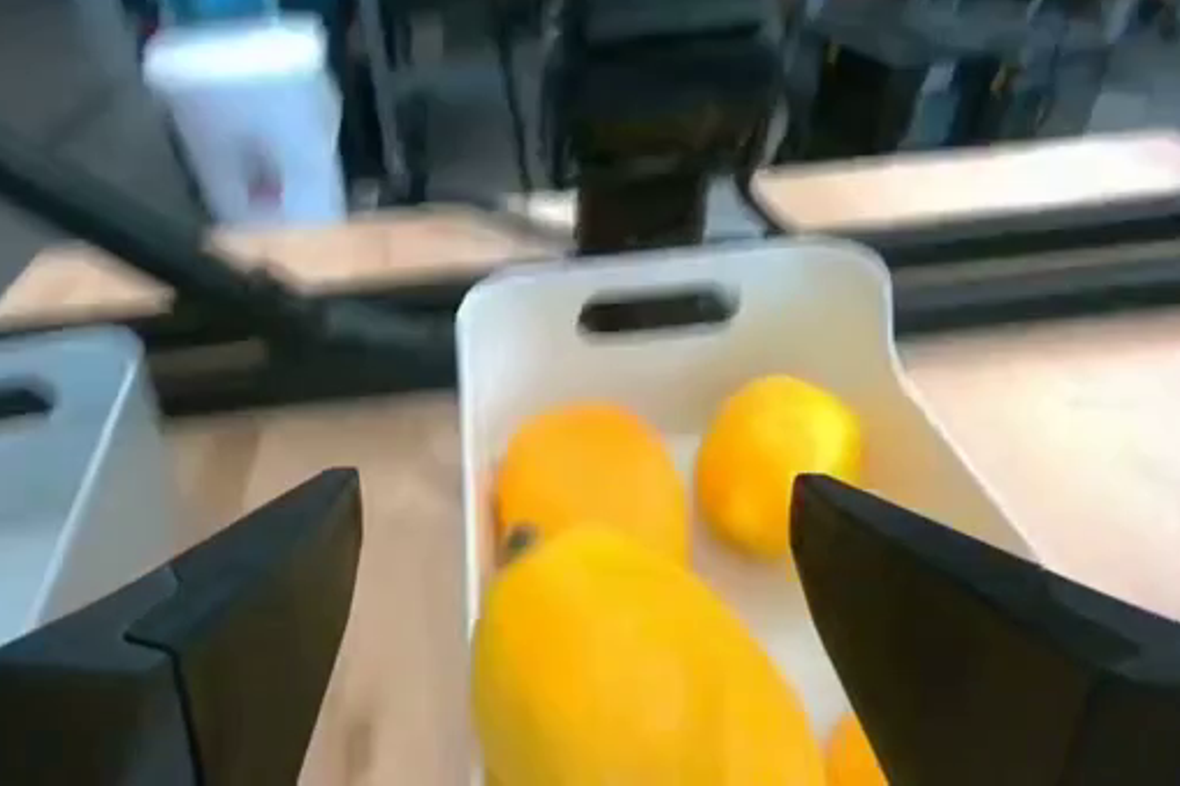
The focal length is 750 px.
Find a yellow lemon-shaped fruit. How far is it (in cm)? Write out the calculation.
Position in the image: (782, 434)
Endpoints: (712, 524), (833, 396)
Size in pixels = sqrt((833 - 712)^2 + (524 - 396)^2) = 176 px
Real size: about 5.4 cm
Distance from the camera = focal length * real size / size in pixels = 750 * 5.4 / 176 = 23.0 cm
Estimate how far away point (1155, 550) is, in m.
0.239
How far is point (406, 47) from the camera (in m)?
2.445
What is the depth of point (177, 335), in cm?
34.3
